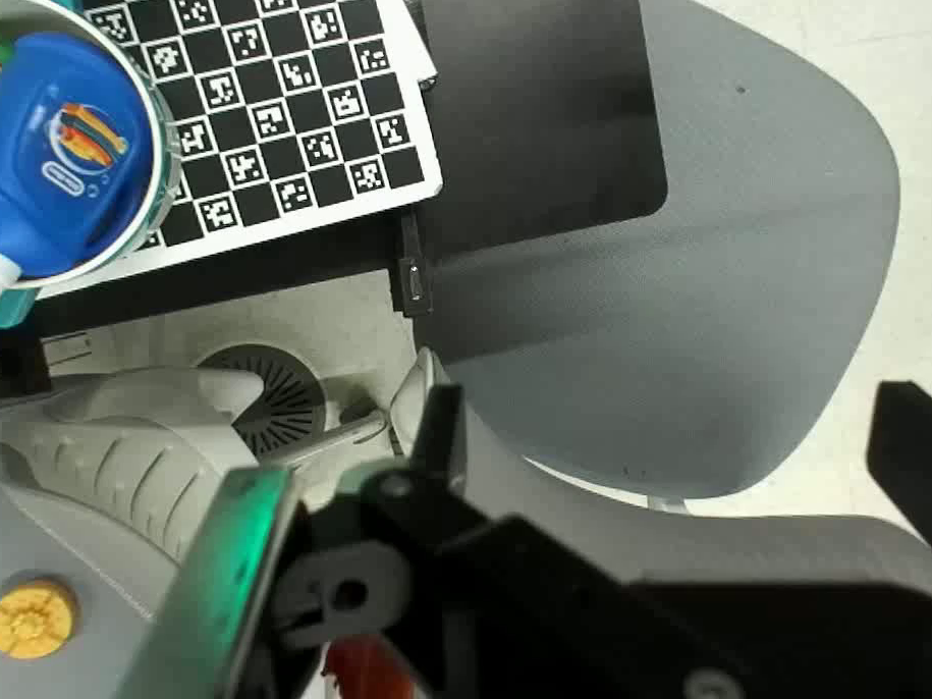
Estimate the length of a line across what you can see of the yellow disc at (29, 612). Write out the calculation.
Actual size: about 7.1 cm
Opposite edges: (17, 588), (49, 653)
Size in the image = sqrt((49 - 17)^2 + (653 - 588)^2) = 72 px
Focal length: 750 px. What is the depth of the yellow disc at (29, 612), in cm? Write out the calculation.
Depth = focal length * actual size / size in the image = 750 * 7.1 / 72 = 74.0 cm
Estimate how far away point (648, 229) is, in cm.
76.5
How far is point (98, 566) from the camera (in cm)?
35.7
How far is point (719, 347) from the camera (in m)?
0.802
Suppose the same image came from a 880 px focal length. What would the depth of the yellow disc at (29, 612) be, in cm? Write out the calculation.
Depth = focal length * actual size / size in the image = 880 * 7.1 / 72 = 86.8 cm
